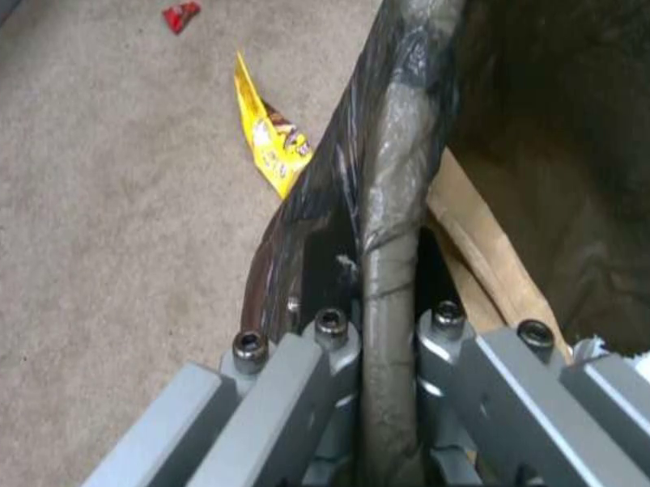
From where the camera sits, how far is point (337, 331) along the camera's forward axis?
98 millimetres

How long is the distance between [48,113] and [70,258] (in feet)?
0.712

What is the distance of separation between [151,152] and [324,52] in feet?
1.012

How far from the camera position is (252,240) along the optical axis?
480mm

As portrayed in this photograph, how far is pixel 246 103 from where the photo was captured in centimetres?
54.8

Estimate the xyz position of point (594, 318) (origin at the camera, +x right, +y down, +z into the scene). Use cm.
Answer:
(14.7, 3.1, 22.0)

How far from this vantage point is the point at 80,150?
1.734 ft

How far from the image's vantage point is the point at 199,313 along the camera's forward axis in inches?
16.96

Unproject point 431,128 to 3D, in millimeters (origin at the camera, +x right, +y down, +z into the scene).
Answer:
(26, -21, 96)

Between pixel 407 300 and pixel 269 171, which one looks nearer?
pixel 407 300

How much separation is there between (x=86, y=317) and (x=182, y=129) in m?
0.237

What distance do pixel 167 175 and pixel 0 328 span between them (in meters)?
0.221

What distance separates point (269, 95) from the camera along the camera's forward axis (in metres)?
0.605

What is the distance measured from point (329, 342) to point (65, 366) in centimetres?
40.4

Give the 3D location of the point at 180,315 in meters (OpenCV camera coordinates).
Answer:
(-0.158, 0.059, 0.428)

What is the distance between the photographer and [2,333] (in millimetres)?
403

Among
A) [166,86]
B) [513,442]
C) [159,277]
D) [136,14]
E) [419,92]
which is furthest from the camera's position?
[136,14]

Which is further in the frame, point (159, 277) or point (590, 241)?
point (159, 277)

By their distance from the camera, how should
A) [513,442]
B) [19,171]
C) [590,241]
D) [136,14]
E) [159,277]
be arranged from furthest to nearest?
1. [136,14]
2. [19,171]
3. [159,277]
4. [590,241]
5. [513,442]

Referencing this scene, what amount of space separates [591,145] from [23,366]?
0.494 metres

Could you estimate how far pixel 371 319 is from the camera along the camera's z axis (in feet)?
0.302

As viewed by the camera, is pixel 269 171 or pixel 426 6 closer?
pixel 426 6

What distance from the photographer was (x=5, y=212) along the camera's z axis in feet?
1.554
